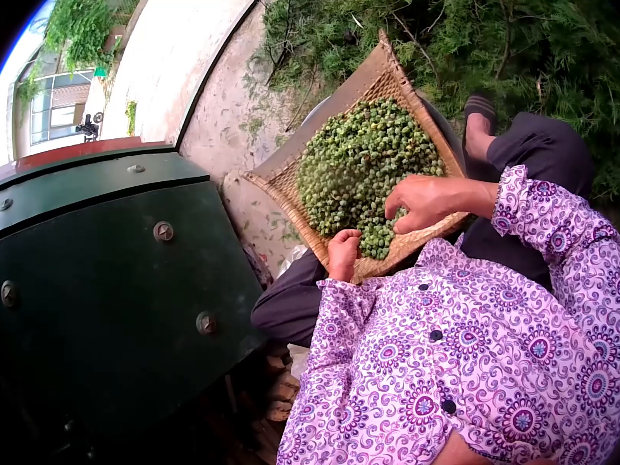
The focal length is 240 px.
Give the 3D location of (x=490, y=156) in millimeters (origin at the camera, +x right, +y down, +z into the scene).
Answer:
(352, -152, 351)

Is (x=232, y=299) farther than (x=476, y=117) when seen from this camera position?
Yes

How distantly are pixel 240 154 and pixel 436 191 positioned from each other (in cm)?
89.4

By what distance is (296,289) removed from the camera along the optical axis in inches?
22.27

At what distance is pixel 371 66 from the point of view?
443mm

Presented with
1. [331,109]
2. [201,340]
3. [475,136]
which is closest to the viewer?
[475,136]

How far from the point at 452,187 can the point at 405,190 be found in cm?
6.4

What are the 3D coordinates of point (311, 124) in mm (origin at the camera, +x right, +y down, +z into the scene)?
(1, -297, 609)

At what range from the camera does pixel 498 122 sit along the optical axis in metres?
0.434

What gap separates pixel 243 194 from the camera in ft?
3.334

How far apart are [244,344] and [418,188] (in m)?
0.860

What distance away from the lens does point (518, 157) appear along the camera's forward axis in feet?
0.747

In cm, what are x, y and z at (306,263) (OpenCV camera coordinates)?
(-0.9, 8.3, 63.2)

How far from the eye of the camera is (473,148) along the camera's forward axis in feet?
1.448

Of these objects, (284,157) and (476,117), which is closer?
(476,117)

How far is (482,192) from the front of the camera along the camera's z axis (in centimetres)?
20.8

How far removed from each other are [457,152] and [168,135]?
5.008 feet

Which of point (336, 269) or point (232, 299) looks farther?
point (232, 299)

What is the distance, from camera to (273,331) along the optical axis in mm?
513

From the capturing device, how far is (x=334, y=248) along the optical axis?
489 mm

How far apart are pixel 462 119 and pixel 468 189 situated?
1.509 ft

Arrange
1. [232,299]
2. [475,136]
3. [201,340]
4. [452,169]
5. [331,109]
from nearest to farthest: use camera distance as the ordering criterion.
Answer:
[452,169] → [475,136] → [331,109] → [201,340] → [232,299]

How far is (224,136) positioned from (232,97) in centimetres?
18.7
